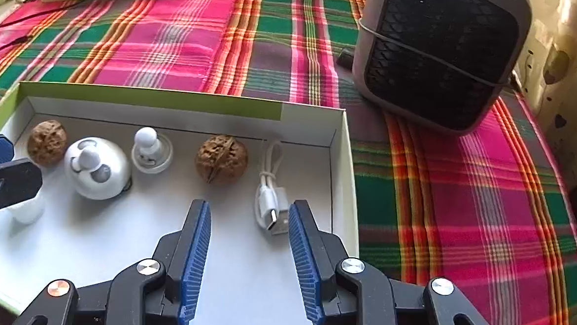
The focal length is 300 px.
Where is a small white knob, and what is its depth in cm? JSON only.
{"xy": [152, 150], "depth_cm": 16.6}
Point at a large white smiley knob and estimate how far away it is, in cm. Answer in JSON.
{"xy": [97, 168], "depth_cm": 15.7}
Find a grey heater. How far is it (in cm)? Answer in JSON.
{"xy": [441, 34], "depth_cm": 15.4}
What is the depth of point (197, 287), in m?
0.082
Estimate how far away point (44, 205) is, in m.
0.159
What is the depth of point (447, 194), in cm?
17.3
